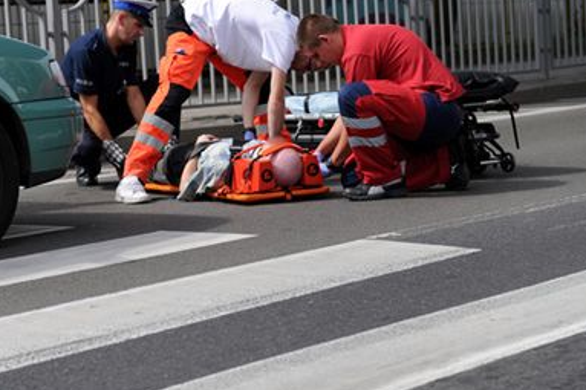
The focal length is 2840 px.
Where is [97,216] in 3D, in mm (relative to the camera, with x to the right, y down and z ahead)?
(-1133, 124, 16414)

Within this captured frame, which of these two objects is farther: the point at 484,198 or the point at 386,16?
the point at 386,16

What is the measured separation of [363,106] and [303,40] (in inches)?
21.6

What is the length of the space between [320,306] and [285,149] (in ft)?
20.6

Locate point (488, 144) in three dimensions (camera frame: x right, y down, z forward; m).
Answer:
(1.39, -0.36, 20.09)

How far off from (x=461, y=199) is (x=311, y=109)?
250 centimetres

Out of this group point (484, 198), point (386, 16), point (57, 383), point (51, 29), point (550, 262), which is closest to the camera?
point (57, 383)

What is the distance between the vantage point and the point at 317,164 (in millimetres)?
17070

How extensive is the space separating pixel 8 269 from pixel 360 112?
3.92 m

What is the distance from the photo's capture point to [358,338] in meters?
9.37

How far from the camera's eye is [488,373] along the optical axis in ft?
27.4

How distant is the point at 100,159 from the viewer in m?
19.8

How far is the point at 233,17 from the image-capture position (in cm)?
1741

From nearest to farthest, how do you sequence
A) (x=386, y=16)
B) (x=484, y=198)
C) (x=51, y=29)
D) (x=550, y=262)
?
(x=550, y=262), (x=484, y=198), (x=51, y=29), (x=386, y=16)

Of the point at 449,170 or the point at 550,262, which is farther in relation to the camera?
the point at 449,170

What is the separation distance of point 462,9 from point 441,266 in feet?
68.3

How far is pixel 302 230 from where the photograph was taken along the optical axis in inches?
570

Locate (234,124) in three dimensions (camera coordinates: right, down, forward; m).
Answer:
(-0.53, -0.64, 25.74)

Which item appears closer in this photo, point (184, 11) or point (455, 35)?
point (184, 11)

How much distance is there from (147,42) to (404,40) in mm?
9291

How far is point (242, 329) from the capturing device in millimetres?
9787

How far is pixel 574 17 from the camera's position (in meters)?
35.4

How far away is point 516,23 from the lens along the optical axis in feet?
111
